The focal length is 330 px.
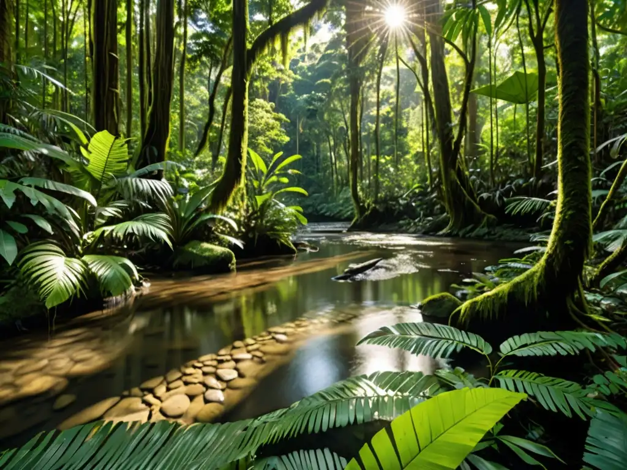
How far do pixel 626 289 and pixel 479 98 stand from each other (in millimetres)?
27967

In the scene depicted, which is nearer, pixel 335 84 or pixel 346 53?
pixel 346 53

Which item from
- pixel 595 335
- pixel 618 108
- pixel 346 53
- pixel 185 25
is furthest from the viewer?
pixel 346 53

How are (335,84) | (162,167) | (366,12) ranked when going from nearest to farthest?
(162,167) < (366,12) < (335,84)

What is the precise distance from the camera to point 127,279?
9.69ft

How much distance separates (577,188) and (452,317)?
3.72ft

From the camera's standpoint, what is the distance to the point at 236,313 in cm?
325

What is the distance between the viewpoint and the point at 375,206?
1583cm

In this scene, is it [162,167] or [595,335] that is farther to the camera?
[162,167]

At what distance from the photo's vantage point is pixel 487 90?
9836 millimetres

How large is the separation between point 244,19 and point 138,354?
654 centimetres

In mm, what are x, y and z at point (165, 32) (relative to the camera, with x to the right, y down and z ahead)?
(-2654, -3643, 5914)

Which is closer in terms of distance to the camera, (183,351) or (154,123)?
(183,351)

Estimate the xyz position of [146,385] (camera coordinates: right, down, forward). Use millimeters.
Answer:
(-952, 854, 1873)

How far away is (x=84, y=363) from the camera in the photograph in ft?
7.02

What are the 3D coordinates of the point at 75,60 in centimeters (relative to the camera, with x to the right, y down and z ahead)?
(-843, -616, 1165)

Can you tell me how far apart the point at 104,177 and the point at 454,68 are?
20.1m

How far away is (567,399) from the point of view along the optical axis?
1070 millimetres

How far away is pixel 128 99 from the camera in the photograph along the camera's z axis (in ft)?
25.3

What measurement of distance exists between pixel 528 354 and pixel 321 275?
13.0 ft

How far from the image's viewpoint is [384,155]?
25.0 m

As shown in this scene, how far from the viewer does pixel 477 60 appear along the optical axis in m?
17.0

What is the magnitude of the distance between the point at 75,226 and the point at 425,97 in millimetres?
11557
